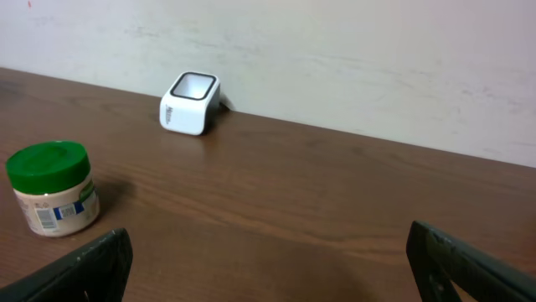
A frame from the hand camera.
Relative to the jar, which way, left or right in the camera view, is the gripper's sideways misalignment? right
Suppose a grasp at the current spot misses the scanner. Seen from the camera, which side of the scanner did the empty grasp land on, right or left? right
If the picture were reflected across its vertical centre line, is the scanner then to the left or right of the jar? left
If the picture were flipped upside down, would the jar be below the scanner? no
